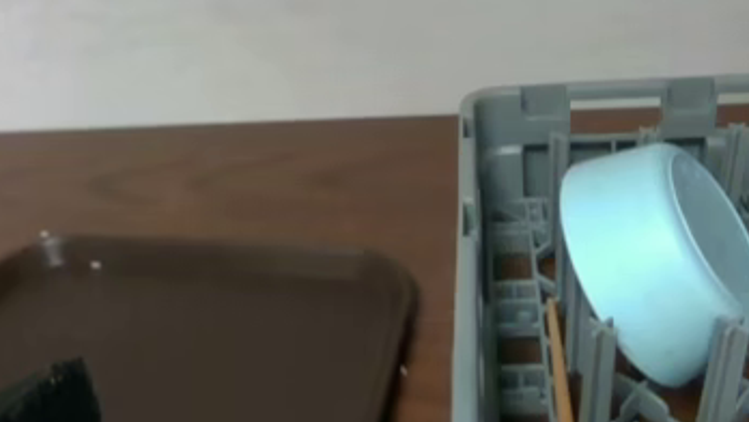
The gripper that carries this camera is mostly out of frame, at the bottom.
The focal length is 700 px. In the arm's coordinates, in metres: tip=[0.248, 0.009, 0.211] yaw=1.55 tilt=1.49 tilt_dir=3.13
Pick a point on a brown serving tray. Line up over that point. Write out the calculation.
Brown serving tray: at (239, 339)
Spot straight below the gripper: below the image
Error right in the image ≈ -0.136 m
Error up in the image ≈ 0.246 m
Image right, in the arm's axes = (cos(yaw), sin(yaw)) = (cos(1.55), sin(1.55)) = (0.021, 1.000)
Image up, in the arm's axes = (-sin(yaw), cos(yaw)) = (-1.000, 0.021)
Move = error right * image right + error up * image up = -0.136 * (0.021, 1.000) + 0.246 * (-1.000, 0.021) = (-0.249, -0.131) m
Goal = tip + move = (0.248, 0.009) + (-0.249, -0.131) = (-0.001, -0.122) m
Length of the move = sqrt((-0.249)^2 + (-0.131)^2) = 0.281 m
Lined up to begin with (within 0.02 m)? 0.281 >= 0.02, so no
